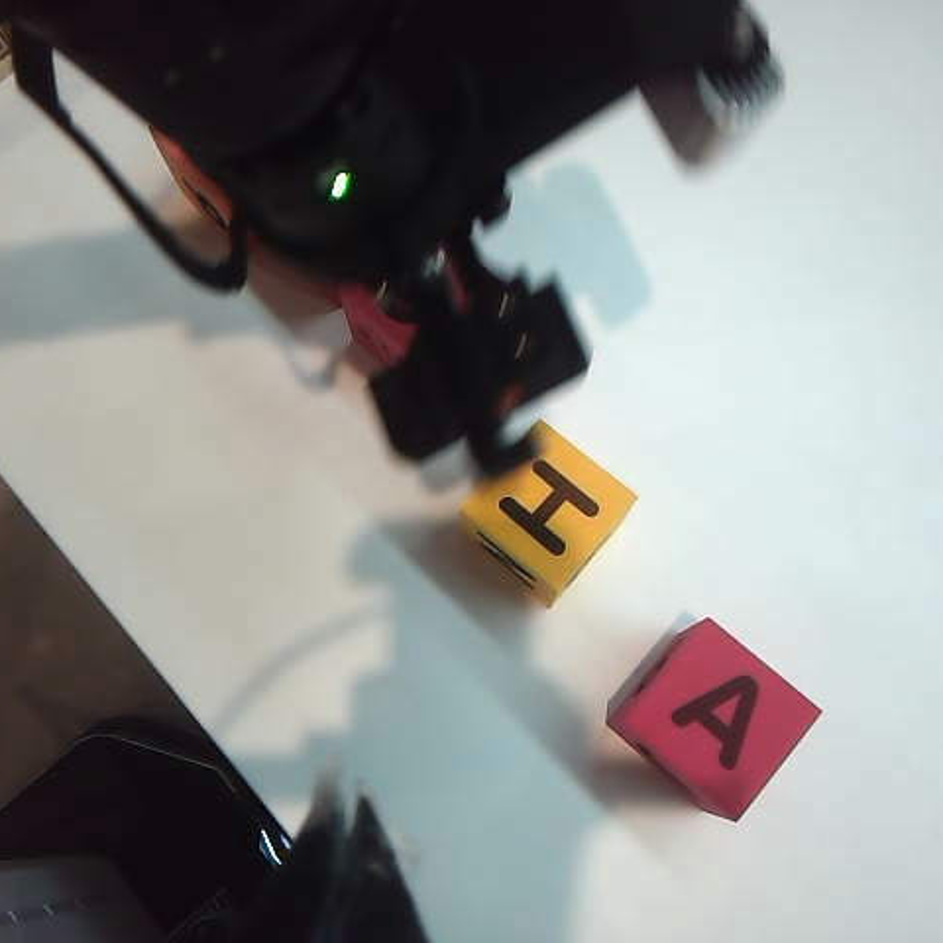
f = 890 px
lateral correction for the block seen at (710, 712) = right
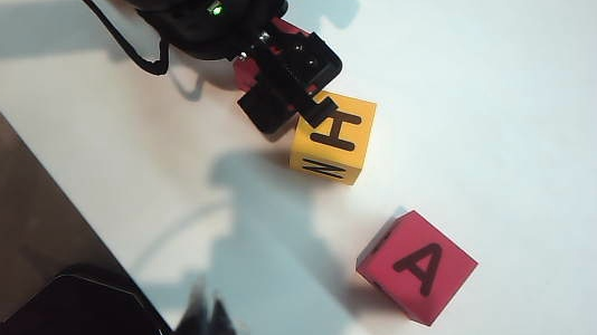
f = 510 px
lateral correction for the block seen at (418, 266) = right
